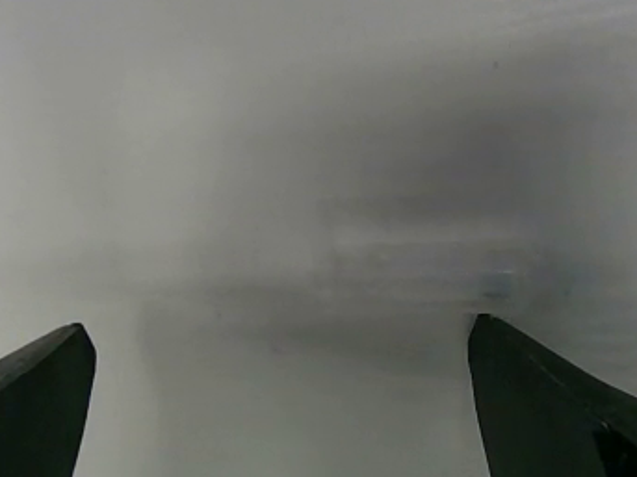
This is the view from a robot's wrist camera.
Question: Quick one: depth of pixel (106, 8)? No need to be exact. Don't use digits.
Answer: six inches

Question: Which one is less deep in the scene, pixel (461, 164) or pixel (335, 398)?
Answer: pixel (461, 164)

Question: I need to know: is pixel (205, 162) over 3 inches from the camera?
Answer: yes

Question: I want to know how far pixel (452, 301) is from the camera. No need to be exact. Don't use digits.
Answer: six inches

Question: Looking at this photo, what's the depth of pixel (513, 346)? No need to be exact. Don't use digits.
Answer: five inches

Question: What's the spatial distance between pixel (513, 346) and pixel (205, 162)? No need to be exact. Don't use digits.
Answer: three inches

